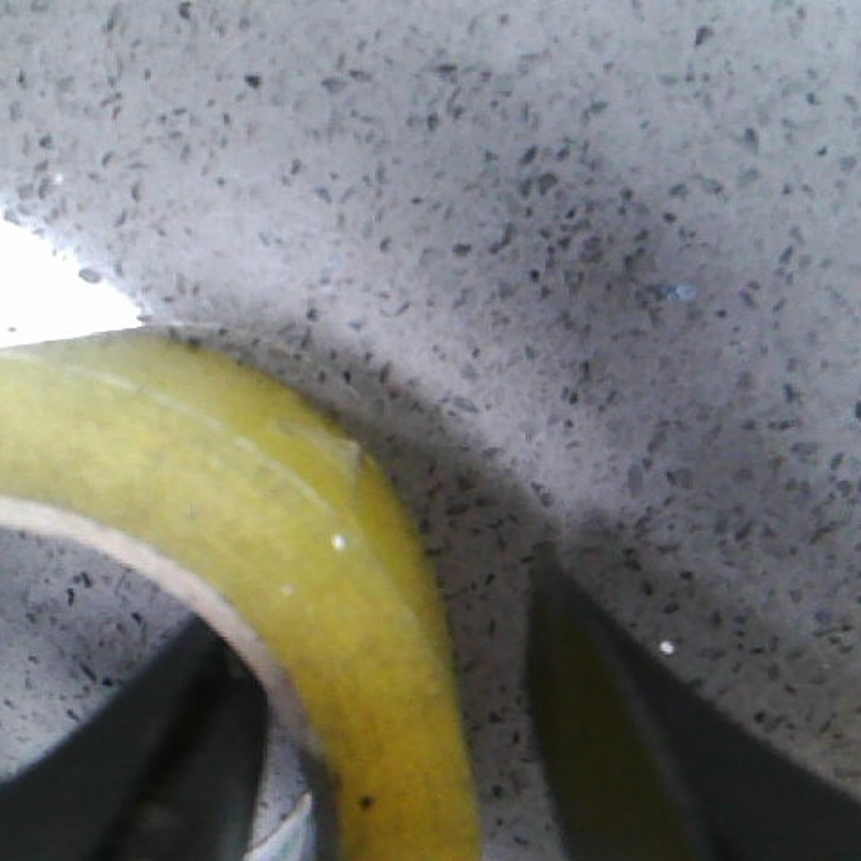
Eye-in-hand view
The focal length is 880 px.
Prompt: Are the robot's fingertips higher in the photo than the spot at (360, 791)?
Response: Yes.

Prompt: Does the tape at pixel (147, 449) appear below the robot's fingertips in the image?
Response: No.

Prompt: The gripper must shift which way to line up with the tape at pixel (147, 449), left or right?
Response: Hmm, left.

